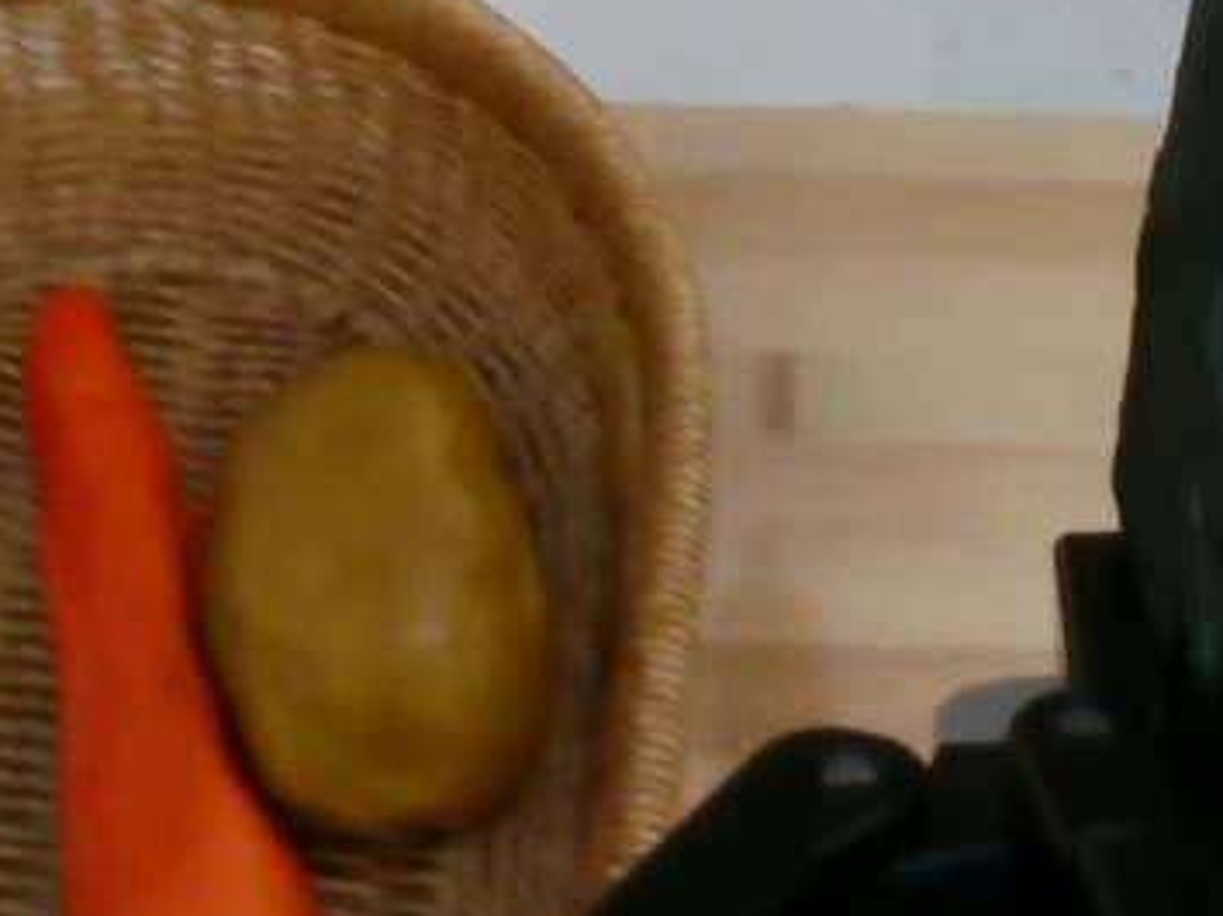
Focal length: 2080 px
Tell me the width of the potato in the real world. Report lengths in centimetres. roughly 5.9 centimetres
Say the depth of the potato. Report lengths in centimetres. roughly 36.3 centimetres
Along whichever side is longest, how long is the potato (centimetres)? roughly 8.8 centimetres
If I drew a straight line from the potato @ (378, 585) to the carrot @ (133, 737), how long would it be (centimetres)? roughly 5.0 centimetres
